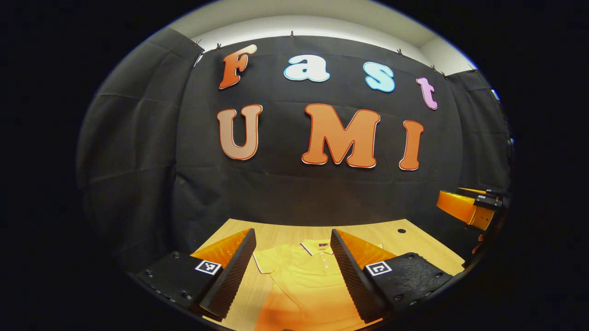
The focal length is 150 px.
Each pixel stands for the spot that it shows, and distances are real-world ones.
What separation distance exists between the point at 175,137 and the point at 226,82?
1.620 feet

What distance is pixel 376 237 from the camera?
2.002 ft

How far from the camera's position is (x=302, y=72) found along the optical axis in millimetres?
604

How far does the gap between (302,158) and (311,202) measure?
0.25m

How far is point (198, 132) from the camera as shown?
69.0 centimetres

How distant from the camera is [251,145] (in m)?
0.68

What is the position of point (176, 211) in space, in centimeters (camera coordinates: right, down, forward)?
(-77.3, 31.3, 69.6)

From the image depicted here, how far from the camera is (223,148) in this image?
69.5 centimetres

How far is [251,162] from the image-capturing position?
70.0 cm

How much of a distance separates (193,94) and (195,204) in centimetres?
79.4

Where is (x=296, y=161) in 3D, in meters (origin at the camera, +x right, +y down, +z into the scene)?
(0.008, -0.041, 0.682)

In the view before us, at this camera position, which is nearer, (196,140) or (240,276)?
(240,276)

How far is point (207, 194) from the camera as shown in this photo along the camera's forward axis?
734 millimetres

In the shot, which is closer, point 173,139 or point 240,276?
point 240,276

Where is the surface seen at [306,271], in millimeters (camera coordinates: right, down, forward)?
(45, 420, 413)

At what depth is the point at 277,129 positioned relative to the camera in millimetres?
658

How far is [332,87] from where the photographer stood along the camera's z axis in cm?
60.8

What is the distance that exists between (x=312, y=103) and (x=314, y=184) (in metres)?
0.44

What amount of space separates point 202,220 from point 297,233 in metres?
0.59

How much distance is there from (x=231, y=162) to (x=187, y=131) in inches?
14.97
